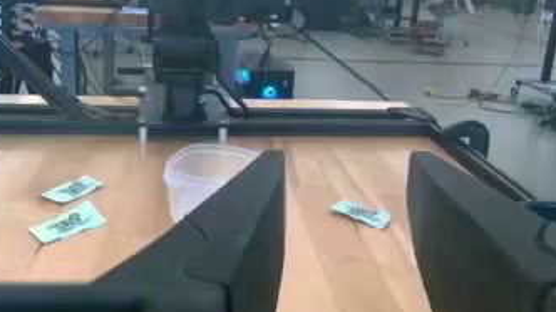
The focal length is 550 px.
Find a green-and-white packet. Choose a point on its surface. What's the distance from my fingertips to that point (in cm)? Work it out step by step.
Where the fingertips would meet: pixel (348, 193), depth ~ 10.9 cm
Green-and-white packet: pixel (82, 218), depth ~ 51.5 cm
Forward = object depth - fingertip depth = 51.5 - 10.9 = 40.6 cm
Right of the fingertips ~ -21.2 cm
Down from the fingertips ~ 9.3 cm
Distance = sqrt(forward**2 + right**2 + down**2) = sqrt(40.6**2 + (-21.2)**2 + 9.3**2) = 46.7 cm
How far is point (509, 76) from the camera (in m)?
4.792
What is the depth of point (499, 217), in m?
0.076
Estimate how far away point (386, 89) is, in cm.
403.8
